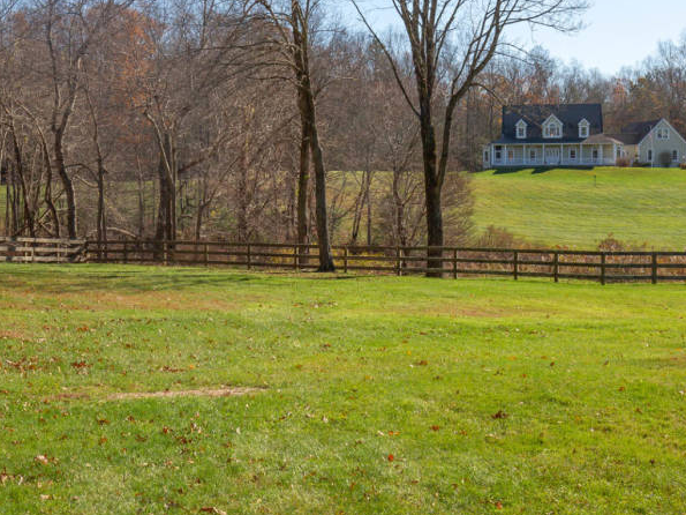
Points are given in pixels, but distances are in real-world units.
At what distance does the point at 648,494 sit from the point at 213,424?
13.8 feet

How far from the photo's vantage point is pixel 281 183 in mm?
39292

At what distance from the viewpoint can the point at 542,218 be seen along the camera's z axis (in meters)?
60.6

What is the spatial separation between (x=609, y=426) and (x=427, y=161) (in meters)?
18.6

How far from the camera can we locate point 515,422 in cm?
945

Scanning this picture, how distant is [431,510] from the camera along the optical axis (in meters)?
7.08

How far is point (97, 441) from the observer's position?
322 inches

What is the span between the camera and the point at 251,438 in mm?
8541

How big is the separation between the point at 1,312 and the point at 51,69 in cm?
2191

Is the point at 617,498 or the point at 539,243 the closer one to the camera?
the point at 617,498

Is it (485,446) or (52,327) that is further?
(52,327)

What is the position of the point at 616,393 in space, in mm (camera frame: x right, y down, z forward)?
(3334, 1629, 10759)

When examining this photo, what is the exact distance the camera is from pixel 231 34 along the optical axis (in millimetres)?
25164

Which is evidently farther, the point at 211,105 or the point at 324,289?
the point at 211,105

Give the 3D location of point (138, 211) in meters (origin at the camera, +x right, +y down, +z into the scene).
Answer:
(-12.03, -2.71, 48.13)

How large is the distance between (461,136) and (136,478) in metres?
74.8

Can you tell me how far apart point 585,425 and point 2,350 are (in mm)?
8110

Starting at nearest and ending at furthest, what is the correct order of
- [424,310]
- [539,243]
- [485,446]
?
[485,446], [424,310], [539,243]

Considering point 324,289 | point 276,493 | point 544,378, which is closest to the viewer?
point 276,493

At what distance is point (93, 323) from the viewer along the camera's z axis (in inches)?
583

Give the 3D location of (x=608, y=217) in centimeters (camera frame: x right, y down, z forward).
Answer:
(1929, -308, 6266)

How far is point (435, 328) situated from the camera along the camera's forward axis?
15.7 meters

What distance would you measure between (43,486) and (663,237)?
5101 centimetres
